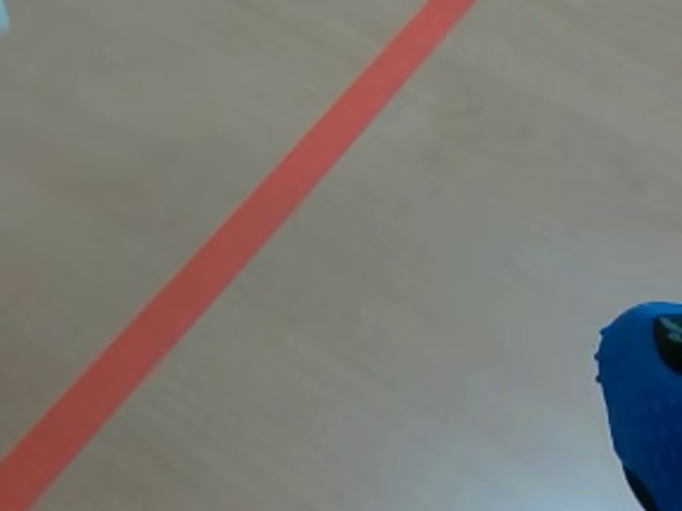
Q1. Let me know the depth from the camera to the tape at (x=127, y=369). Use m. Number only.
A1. 0.349

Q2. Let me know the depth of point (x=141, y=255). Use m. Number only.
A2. 0.381

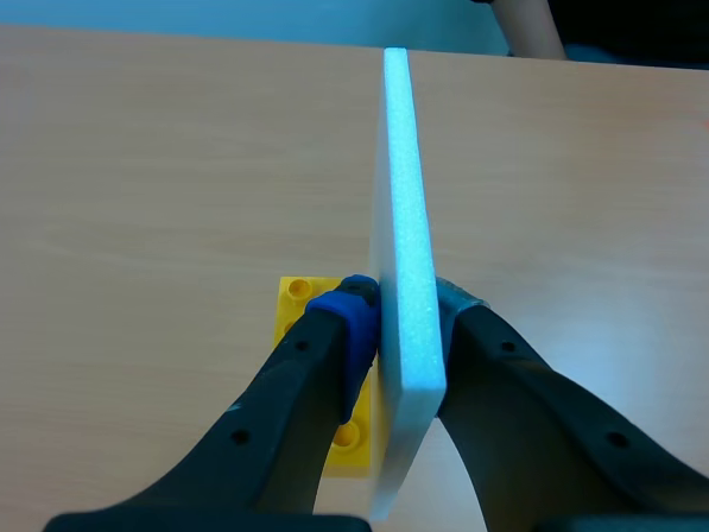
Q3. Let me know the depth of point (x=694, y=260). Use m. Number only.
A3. 0.285

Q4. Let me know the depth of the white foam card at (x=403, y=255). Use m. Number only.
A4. 0.088

